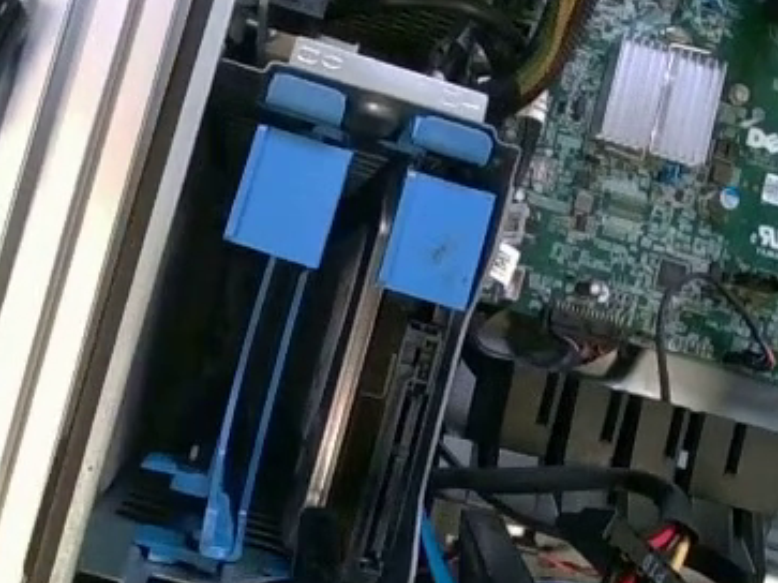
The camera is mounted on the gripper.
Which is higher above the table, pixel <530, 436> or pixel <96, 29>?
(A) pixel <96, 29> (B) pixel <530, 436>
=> B
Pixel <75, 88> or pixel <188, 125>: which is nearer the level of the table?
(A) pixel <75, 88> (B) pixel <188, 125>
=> A
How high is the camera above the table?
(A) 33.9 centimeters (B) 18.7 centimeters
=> A
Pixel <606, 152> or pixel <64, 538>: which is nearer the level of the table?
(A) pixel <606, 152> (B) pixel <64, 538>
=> A
